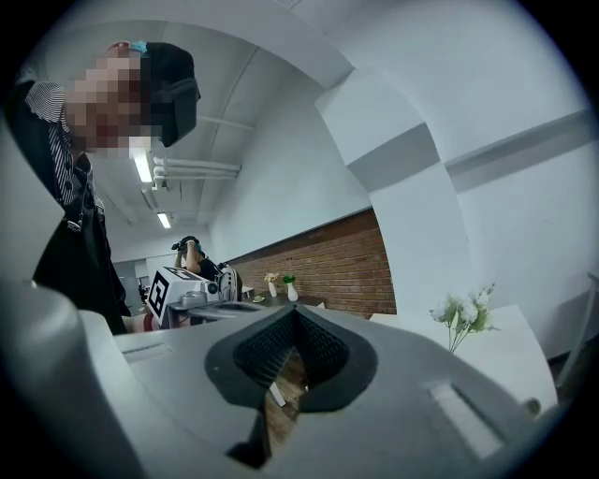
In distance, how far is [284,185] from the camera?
1381 millimetres

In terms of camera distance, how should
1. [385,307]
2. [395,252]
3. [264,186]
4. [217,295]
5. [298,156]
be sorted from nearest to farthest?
[217,295] < [395,252] < [385,307] < [298,156] < [264,186]

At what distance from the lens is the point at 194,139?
1.692 meters

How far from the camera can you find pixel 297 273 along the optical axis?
1638mm

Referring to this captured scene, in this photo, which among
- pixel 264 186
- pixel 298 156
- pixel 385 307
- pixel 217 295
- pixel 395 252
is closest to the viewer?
pixel 217 295

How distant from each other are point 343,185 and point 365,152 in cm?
34.8

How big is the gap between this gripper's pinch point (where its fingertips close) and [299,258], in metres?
1.471

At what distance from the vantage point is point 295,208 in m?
1.307

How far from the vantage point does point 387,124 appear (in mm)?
462

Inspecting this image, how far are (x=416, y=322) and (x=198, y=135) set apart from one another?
3.216m

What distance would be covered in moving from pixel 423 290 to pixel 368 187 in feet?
2.086

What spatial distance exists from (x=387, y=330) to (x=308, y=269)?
4.775ft

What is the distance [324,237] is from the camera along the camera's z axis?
1.276 metres

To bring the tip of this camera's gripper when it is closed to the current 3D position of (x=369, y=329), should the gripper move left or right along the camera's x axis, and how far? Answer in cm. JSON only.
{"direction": "right", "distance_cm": 4.8}

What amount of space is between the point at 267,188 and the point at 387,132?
1.380 m

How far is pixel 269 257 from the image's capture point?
207.1 centimetres

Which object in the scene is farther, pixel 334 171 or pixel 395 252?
pixel 334 171

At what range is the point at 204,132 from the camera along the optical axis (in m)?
1.642

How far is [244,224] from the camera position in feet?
7.285

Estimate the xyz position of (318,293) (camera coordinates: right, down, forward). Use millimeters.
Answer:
(240, 589, 1417)

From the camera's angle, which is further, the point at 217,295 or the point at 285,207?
the point at 285,207

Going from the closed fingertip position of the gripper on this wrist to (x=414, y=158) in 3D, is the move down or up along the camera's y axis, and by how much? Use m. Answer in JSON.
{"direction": "up", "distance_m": 0.420}

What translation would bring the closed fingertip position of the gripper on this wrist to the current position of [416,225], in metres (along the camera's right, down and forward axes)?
(0.606, -0.112, 0.470)

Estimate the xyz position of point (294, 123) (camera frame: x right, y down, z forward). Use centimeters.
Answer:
(-1.6, -111.1, 115.3)

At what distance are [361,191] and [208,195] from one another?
143.58 inches

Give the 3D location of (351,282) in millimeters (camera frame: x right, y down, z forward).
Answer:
(470, 377, 1118)

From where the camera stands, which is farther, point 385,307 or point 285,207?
point 285,207
